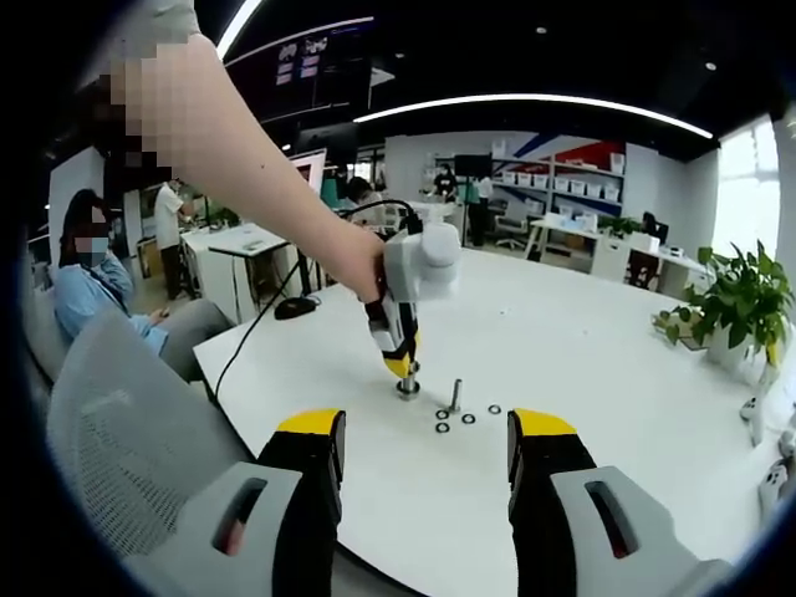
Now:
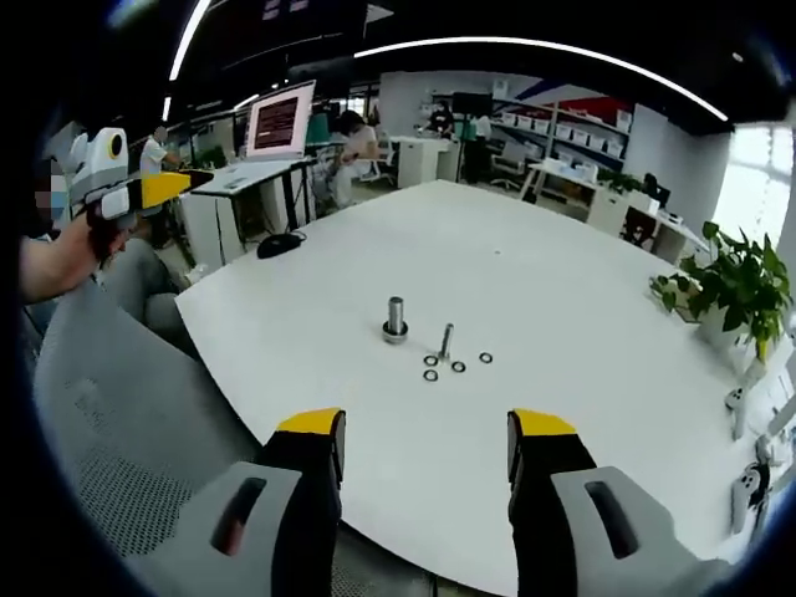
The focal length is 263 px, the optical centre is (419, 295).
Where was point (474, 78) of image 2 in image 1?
[473, 139]
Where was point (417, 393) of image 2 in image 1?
[429, 443]
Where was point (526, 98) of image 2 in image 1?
[524, 155]
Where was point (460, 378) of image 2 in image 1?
[470, 429]
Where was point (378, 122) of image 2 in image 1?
[385, 187]
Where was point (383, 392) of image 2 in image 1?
[397, 443]
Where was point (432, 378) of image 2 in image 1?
[443, 430]
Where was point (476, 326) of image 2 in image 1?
[485, 381]
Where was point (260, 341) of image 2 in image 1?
[278, 394]
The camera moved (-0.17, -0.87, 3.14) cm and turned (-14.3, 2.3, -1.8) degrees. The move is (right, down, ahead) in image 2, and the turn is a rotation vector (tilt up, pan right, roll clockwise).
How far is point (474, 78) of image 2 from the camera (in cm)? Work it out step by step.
Same point in image 1: (473, 139)
Lens distortion: too large to triangulate
Depth by eye ≈ 410.0 cm
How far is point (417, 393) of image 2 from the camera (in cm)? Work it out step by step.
Same point in image 1: (429, 443)
Lens distortion: too large to triangulate
Depth by eye ≈ 30.1 cm
